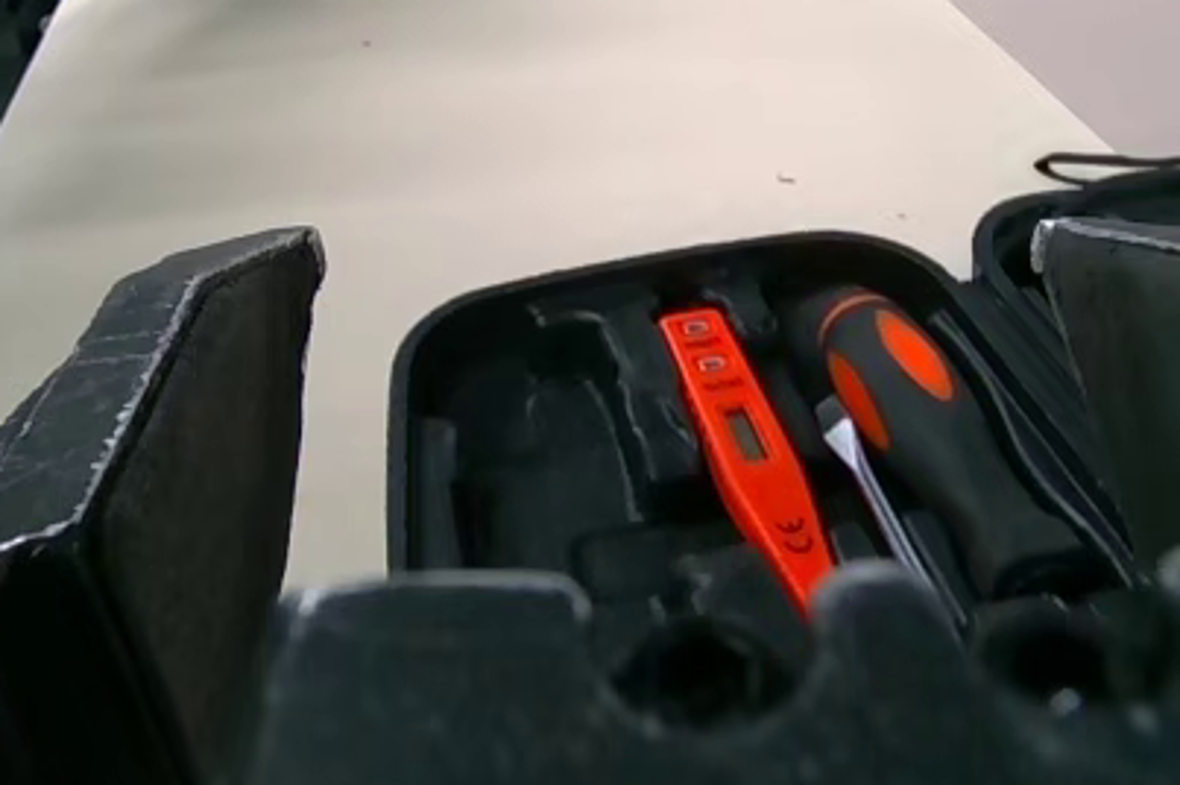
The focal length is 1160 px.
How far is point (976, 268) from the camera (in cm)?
29.2
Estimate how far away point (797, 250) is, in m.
0.300
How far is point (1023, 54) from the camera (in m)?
0.477
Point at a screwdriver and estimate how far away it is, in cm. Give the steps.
Position in the image: (920, 420)
Edge pixels: (891, 473), (981, 408)
Size in the image = √((981 − 891)² + (473 − 408)²) = 111 px
Physical size ≈ 2.5 cm
Distance = focal length × physical size / size in the image = 1160 × 2.5 / 111 = 26.1 cm
